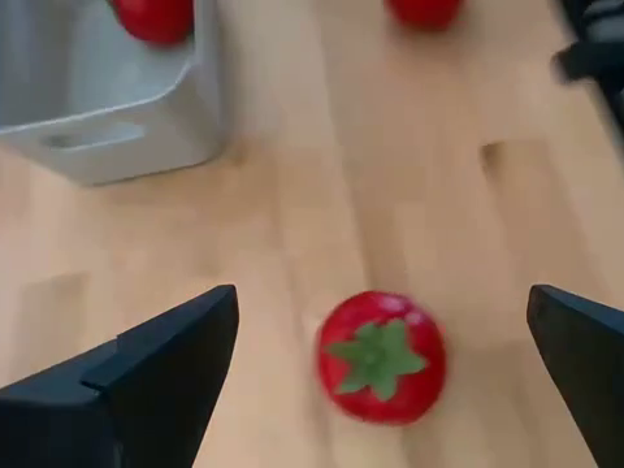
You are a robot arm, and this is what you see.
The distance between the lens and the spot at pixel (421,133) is two hundred ninety-two millimetres.
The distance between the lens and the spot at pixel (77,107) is three hundred thirty-six millimetres.
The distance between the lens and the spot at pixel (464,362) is two hundred thirty-nine millimetres.
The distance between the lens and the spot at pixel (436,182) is two hundred seventy-eight millimetres.
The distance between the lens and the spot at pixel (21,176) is three hundred twenty-nine millimetres.
